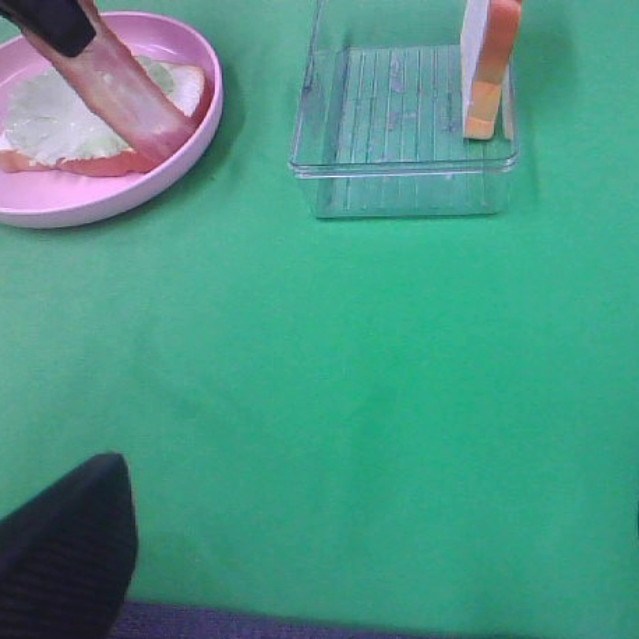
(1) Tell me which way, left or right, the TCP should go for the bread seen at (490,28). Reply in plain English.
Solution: To reach the bread seen at (490,28), the hand has to go right.
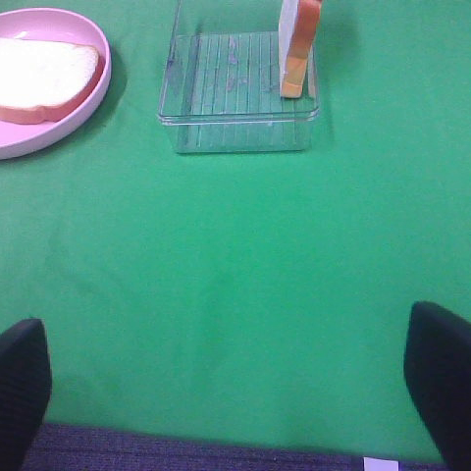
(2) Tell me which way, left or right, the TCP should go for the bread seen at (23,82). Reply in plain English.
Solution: To reach the bread seen at (23,82), the hand has to go left.
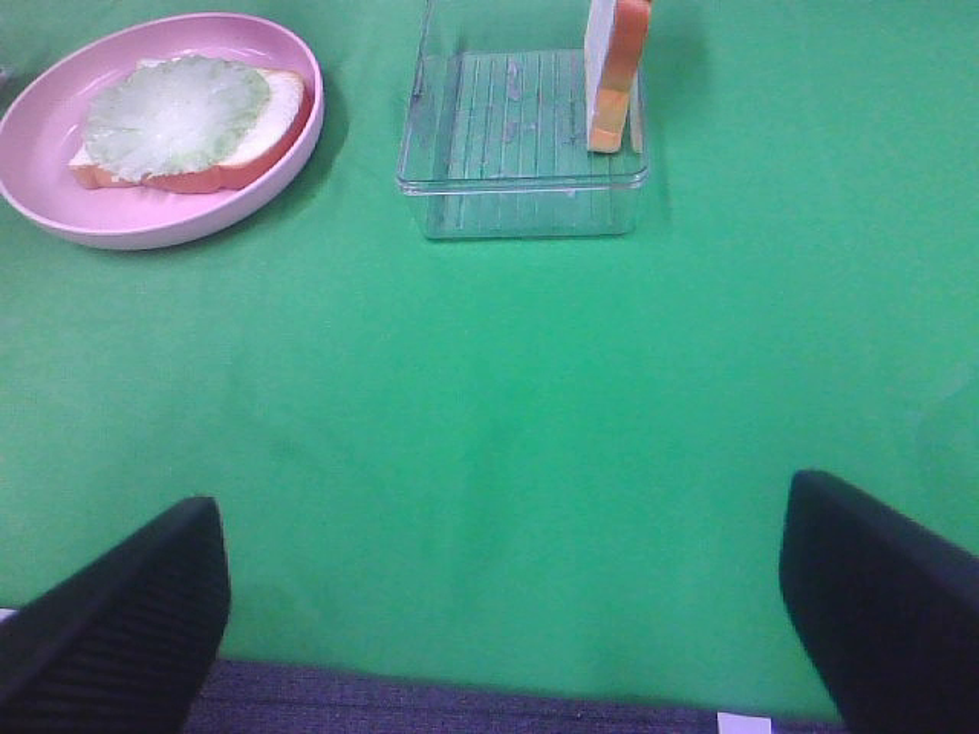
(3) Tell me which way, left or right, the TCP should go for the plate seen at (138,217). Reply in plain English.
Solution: To reach the plate seen at (138,217), the hand has to go left.
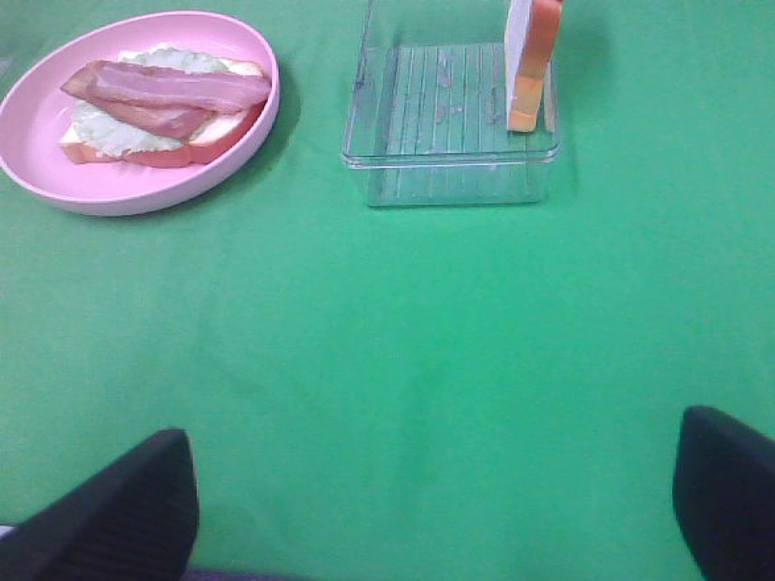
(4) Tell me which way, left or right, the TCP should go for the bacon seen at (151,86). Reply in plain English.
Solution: To reach the bacon seen at (151,86), the hand has to go left.
